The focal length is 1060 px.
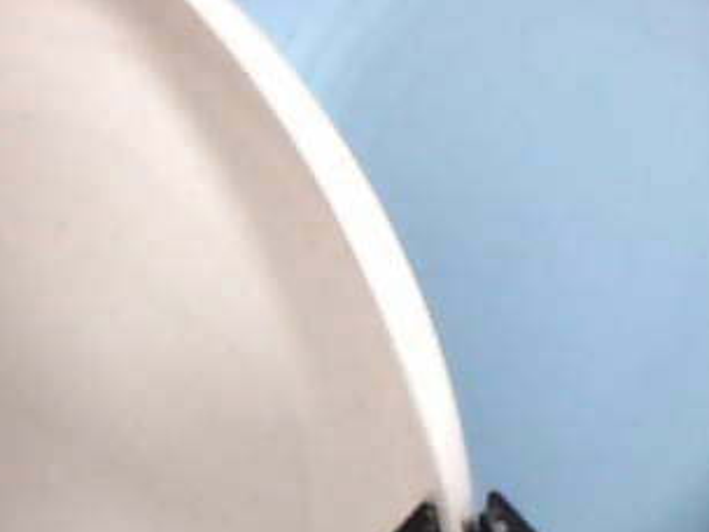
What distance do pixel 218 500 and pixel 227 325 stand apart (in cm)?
2.8

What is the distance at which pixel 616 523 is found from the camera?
24.4cm

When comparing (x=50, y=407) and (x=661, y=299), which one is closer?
(x=50, y=407)

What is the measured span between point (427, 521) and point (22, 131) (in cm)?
9.1

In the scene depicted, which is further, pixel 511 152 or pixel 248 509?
pixel 511 152

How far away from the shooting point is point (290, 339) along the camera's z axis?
0.15 metres

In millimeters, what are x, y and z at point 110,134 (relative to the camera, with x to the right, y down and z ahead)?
(-35, -19, 158)

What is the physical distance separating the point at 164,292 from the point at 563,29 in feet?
0.41

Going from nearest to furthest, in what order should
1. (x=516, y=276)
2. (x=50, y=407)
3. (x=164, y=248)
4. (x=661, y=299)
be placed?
(x=164, y=248) → (x=50, y=407) → (x=661, y=299) → (x=516, y=276)

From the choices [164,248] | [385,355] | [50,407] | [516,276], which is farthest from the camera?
[516,276]

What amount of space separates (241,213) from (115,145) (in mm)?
24

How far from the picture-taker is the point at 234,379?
0.510 ft

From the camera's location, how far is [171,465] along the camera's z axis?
0.17 metres

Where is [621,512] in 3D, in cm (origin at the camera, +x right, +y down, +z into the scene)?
(6.3, 5.8, 24.3)

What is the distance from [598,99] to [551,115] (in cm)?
1.2

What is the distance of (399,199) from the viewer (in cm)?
27.5

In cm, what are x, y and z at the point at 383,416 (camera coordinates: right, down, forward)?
(0.4, 2.0, 13.7)

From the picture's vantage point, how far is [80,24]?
0.15 m

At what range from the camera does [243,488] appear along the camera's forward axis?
15.8 centimetres

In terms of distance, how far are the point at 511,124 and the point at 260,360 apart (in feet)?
0.40

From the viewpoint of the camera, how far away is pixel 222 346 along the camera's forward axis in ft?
0.51

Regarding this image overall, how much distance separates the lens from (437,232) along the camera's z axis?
26.9cm

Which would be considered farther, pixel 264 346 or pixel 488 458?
pixel 488 458
